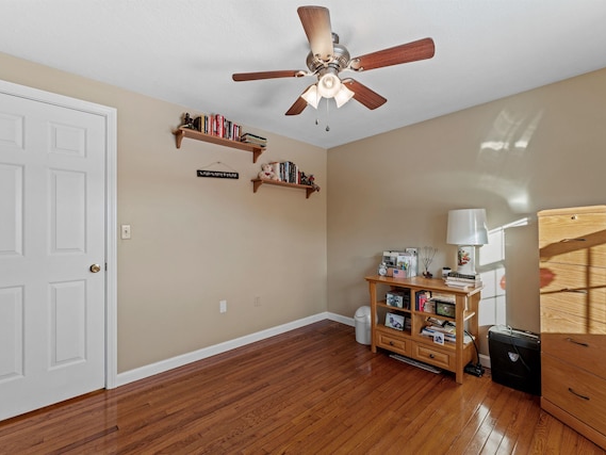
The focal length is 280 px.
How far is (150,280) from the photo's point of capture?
2.40 meters

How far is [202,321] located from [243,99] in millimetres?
2116

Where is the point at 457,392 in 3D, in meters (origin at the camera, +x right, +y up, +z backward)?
(1.18, -1.27, -2.25)

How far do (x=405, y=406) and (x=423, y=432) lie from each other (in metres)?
0.26

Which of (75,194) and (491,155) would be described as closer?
(75,194)

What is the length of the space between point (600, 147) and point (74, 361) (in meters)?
4.16

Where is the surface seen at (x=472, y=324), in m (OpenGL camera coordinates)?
(1.55, -0.90, -2.72)

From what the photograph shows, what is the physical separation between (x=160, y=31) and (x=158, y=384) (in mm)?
2545

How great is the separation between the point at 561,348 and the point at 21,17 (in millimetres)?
3841

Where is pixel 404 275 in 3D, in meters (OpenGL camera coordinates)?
(1.01, -0.48, -2.92)

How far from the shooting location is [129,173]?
2.29m

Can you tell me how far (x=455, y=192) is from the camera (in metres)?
2.88

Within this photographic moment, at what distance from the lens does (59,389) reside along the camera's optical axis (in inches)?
77.6

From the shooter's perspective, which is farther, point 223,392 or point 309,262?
point 309,262

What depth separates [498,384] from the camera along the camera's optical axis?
2377 mm

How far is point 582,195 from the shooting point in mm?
2239

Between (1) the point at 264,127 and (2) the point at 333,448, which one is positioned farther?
(1) the point at 264,127

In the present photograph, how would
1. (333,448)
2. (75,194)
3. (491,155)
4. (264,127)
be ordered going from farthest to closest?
(264,127), (491,155), (75,194), (333,448)

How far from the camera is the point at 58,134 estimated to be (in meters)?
1.96

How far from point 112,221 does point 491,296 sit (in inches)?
129

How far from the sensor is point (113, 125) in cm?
219

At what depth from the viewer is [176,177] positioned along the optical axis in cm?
255

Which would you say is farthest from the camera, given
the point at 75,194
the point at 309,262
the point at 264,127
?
the point at 309,262
